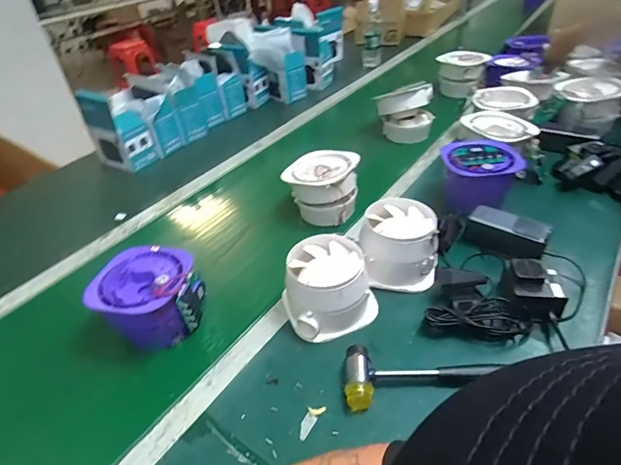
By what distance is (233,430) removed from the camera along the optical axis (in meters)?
0.512

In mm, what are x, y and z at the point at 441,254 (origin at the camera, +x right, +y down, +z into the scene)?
(230, 38, 718)

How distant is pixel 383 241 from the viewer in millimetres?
632

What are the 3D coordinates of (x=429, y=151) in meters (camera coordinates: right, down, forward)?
(0.298, -0.201, 1.021)

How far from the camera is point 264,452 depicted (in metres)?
0.488

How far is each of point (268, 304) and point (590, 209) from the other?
107.4 cm

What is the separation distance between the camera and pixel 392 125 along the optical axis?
1.065m

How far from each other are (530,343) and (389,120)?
68.2 centimetres

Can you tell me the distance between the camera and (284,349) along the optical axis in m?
0.600

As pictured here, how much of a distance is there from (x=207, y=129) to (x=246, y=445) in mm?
919

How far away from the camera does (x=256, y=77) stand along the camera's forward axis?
1.282 meters

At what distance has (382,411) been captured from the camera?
51.8 centimetres

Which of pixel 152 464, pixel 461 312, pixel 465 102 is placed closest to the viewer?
pixel 152 464

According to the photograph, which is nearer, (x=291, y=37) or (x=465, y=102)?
(x=465, y=102)

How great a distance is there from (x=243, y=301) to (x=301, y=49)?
88.4cm

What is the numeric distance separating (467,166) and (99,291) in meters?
0.659

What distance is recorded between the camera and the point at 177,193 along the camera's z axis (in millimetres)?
967

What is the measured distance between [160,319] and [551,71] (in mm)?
1112

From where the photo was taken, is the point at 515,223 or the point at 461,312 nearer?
the point at 461,312

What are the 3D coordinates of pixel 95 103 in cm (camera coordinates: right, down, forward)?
(-49.6, -29.7, 94.1)

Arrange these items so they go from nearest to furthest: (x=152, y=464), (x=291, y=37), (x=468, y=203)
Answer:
(x=152, y=464)
(x=468, y=203)
(x=291, y=37)

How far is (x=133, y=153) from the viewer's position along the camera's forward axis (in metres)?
1.034

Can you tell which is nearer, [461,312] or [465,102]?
[461,312]
